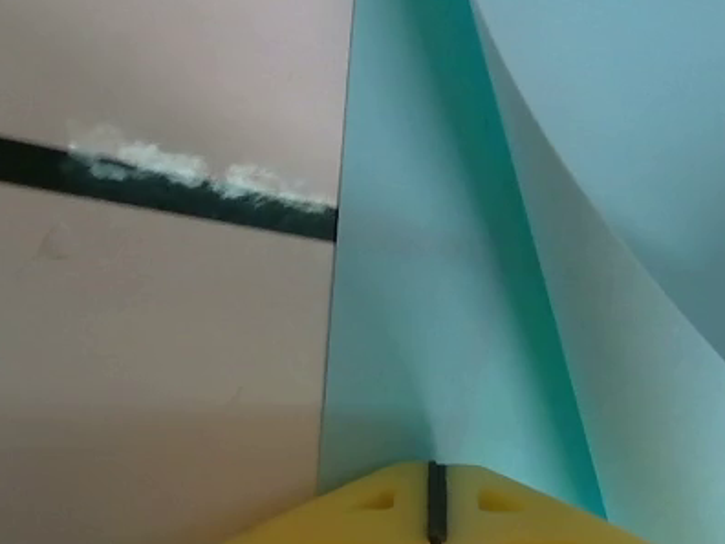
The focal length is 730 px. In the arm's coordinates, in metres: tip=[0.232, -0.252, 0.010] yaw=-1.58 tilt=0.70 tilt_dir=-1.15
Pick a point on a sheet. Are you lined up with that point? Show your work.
Sheet: pixel (650, 33)
Going straight down, the gripper lands at: (422, 490)
Error right in the image ~ 0.038 m
Error up in the image ~ 0.060 m
Image right, in the arm's axes = (cos(yaw), sin(yaw)) = (cos(-1.58), sin(-1.58)) = (-0.009, -1.000)
Image up, in the arm's axes = (-sin(yaw), cos(yaw)) = (1.000, -0.009)
Move = error right * image right + error up * image up = 0.038 * (-0.009, -1.000) + 0.060 * (1.000, -0.009) = (0.060, -0.039) m
Goal = tip + move = (0.232, -0.252) + (0.060, -0.039) = (0.292, -0.291) m
Distance to move = sqrt(0.060**2 + (-0.039)**2) = 0.072 m
Lined up (within 0.02 m)? 0.072 >= 0.02, so no
